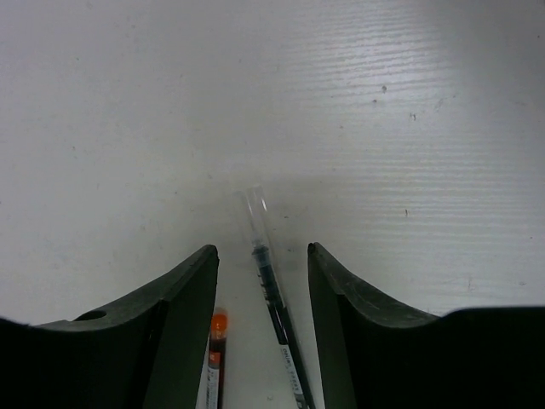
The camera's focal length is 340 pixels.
Tell me the distance from the camera to the surface at x=117, y=247. A rough figure will do.
Answer:
7 inches
Tell me whether the surface at x=299, y=77 is closer to the camera than the surface at x=98, y=212.
Answer:
yes
I want to know how far the surface at x=183, y=392 is from the camera. A rough figure will do.
Answer:
4 inches
Less than 3.4 inches between the lens and the surface at x=470, y=96?
Answer:
no
At what distance from the camera does the surface at x=207, y=23 appear? A rough figure will do.
Answer:
6 inches
Measure how far the surface at x=299, y=77 and the surface at x=123, y=111 are from each other. A rough figure will do.
Answer:
4 inches
distance from camera to the surface at x=123, y=111? A rough figure will do.
Answer:
7 inches
